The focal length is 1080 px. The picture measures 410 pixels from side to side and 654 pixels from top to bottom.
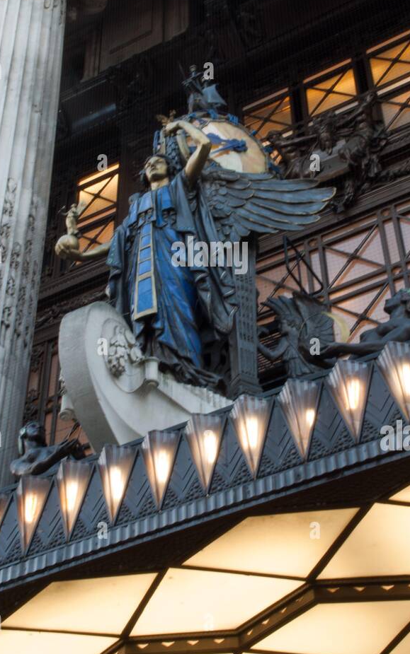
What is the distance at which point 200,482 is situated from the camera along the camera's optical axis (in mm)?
9658

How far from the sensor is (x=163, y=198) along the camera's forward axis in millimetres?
14426

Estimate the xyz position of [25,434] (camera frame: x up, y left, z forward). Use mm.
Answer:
(-1277, 2136, 12837)

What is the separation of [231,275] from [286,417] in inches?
189

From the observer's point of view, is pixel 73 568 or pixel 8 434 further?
pixel 8 434

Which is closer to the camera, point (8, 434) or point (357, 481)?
point (357, 481)

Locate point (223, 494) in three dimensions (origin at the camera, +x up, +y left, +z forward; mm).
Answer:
(-1466, -161, 9464)

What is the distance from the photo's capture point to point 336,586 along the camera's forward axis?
34.7 feet

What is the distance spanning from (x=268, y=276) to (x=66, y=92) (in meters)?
9.21

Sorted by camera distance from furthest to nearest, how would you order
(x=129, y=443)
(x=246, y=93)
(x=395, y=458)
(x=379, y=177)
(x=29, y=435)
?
(x=246, y=93) > (x=379, y=177) > (x=29, y=435) > (x=129, y=443) > (x=395, y=458)

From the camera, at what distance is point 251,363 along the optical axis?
13413 millimetres

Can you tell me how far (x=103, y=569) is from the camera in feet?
32.9

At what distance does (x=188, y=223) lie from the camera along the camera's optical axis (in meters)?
14.2

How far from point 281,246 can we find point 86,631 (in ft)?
30.1

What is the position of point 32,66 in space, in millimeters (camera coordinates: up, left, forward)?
(4308, 2838, 17603)

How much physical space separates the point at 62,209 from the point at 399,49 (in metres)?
7.36

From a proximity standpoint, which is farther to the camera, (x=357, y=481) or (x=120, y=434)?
(x=120, y=434)

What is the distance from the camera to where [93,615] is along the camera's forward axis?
35.2ft

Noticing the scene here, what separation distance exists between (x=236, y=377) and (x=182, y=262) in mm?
1759

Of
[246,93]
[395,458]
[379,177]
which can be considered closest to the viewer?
[395,458]

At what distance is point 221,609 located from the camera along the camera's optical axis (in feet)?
35.4

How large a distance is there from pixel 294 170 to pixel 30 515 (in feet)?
34.6

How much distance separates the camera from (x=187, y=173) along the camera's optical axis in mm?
14599
